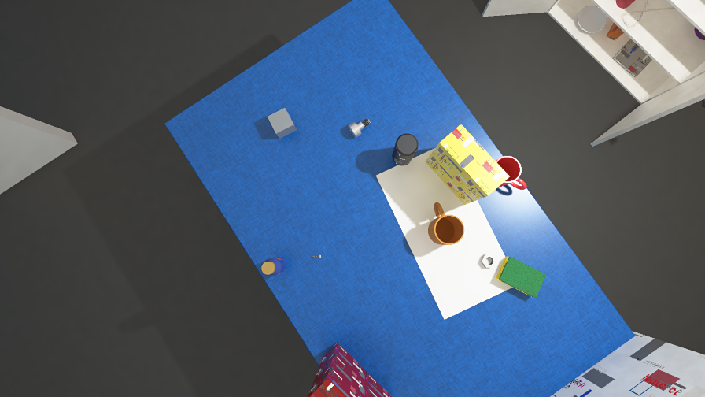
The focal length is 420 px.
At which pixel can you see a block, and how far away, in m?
[282,123], 1.068 m

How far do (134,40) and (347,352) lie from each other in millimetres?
1649

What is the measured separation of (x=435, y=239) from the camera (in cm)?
101.4

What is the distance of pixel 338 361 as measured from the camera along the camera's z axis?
36.30 inches

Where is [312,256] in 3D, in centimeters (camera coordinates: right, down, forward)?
(-10.2, 14.9, 107.6)

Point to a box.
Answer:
(466,166)

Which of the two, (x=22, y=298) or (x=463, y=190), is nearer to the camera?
(x=463, y=190)

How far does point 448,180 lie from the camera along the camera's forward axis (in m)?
1.044

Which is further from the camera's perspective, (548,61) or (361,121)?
(548,61)

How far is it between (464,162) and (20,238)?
1.882 metres

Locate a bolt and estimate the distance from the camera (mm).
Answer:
(358, 127), 1074 mm

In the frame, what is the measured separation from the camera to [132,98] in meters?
1.822

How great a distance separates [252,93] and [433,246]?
630 mm

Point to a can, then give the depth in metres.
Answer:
(404, 149), 0.966 metres

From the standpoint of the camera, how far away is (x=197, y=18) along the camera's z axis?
6.079 feet

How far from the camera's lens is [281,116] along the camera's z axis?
3.511ft

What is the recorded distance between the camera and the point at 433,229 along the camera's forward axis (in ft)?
3.226

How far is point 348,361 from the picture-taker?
0.984 m

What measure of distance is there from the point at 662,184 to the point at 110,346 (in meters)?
2.353

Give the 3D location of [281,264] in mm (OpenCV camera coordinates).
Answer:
(-174, 160, 1021)

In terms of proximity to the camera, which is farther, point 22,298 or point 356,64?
point 22,298
